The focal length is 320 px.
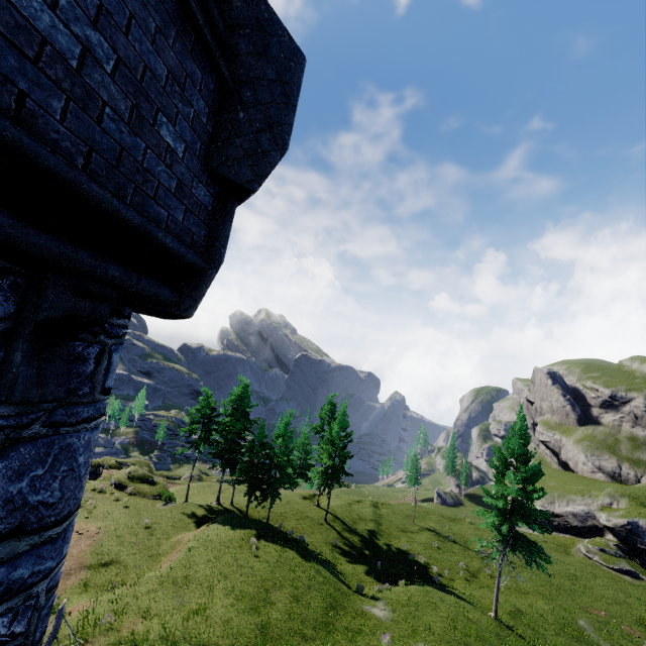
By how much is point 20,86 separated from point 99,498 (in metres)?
40.9

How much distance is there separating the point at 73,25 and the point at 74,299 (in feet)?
4.78

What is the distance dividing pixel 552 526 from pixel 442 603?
113 feet

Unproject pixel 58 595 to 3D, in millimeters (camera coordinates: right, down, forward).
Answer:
(-15624, 16041, 19047)

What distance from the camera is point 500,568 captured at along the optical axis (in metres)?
23.9

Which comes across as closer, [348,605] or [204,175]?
[204,175]

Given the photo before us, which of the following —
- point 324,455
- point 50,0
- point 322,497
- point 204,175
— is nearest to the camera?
point 50,0

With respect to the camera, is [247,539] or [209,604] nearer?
[209,604]

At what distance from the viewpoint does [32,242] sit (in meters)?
1.69

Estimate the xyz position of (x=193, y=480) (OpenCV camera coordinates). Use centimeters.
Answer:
(-2693, 3280, 6706)

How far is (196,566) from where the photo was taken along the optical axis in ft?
70.6

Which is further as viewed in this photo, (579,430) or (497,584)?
(579,430)

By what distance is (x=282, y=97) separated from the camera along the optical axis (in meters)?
3.41

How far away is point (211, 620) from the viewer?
17.1 meters

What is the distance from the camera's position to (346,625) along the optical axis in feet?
62.9

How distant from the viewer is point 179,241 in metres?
2.77

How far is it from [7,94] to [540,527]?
3174 cm

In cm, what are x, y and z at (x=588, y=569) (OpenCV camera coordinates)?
(2926, 2715, 3553)

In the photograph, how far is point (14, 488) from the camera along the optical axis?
2219 millimetres

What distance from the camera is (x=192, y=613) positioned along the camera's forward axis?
17.5 m

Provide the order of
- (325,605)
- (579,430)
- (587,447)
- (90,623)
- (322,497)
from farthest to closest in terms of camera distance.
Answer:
(579,430)
(587,447)
(322,497)
(325,605)
(90,623)

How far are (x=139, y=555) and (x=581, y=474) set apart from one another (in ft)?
224

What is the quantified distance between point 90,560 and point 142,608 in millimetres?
8187
